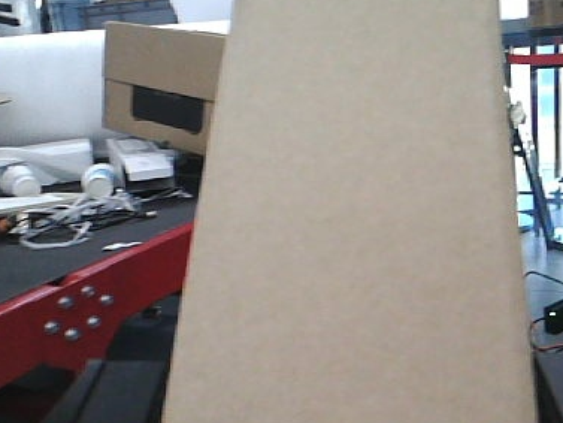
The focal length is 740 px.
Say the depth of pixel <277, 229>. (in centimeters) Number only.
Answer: 9.3
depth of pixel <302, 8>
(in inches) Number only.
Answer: 4.0
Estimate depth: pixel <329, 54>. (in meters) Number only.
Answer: 0.100
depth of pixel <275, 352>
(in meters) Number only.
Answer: 0.087
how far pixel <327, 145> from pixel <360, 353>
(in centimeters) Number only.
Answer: 2.7
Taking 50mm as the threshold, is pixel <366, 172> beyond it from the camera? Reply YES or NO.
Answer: YES
